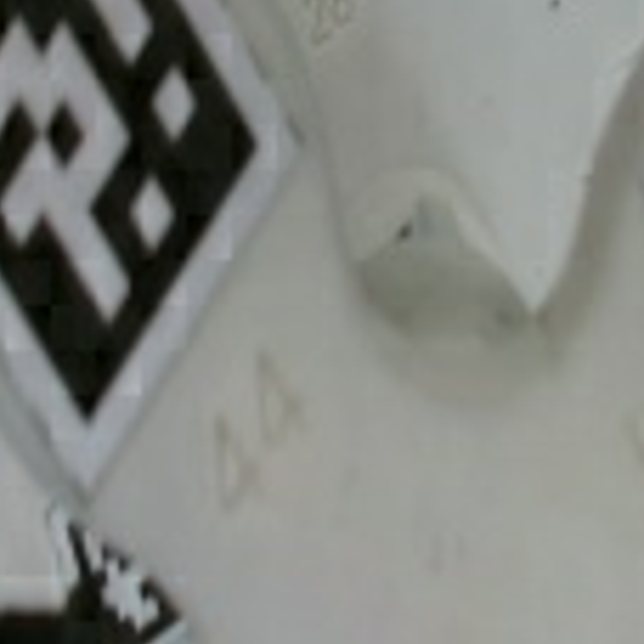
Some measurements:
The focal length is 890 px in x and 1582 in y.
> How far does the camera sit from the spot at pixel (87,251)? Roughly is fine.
~0.08 metres
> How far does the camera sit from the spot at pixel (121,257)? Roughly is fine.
~0.08 metres
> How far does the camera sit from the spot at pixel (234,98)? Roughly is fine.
~0.07 metres
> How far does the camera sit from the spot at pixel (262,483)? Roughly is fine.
~0.08 metres
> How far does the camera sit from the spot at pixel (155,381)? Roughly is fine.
~0.08 metres
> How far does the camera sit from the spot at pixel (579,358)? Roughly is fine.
~0.07 metres
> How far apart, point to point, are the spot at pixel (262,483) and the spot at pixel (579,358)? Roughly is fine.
~0.03 metres
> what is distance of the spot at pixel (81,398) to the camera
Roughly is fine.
~0.08 metres
